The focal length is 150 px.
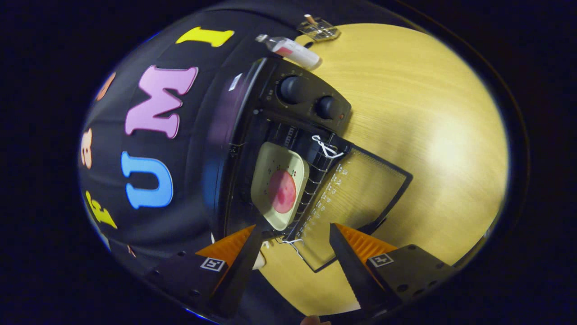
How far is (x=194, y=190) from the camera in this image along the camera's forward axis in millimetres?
613

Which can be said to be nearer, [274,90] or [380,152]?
[274,90]

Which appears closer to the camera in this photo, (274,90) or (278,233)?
(274,90)

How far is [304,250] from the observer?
292 millimetres

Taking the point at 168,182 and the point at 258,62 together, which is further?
the point at 168,182

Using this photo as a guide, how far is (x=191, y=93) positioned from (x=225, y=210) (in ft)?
2.015

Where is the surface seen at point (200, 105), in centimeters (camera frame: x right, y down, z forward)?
(-39.8, -31.1, 48.9)

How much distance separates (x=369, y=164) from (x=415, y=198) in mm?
102

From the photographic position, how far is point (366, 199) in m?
0.217

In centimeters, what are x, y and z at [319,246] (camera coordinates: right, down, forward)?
(5.6, 18.7, 26.7)

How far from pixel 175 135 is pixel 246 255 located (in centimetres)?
65.8

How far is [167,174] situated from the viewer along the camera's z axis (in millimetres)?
505

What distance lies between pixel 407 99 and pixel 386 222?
235 millimetres

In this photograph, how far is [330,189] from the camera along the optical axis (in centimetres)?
26.8

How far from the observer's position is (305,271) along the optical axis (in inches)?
11.06

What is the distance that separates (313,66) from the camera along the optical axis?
11.92 inches

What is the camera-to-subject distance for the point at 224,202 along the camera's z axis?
159mm

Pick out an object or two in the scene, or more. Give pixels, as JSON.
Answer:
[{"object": "toaster oven", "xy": [288, 149]}, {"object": "wooden table", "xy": [428, 113]}]
